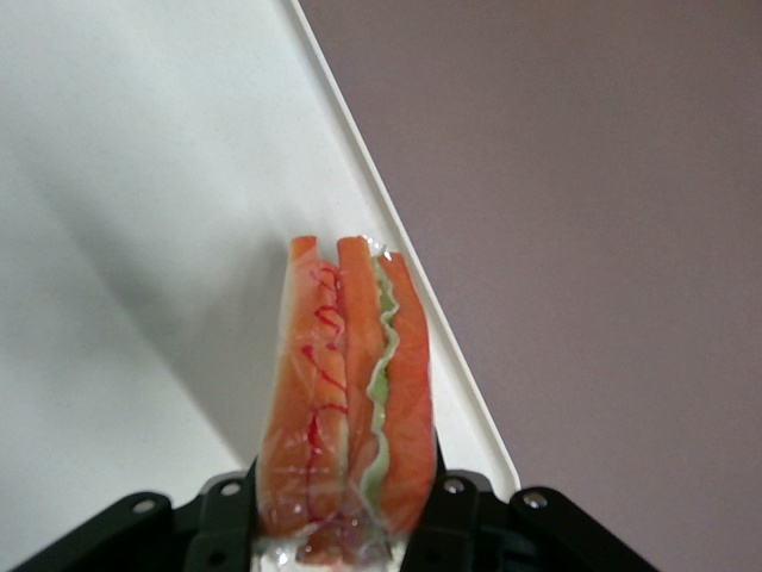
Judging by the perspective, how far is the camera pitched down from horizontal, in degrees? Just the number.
74
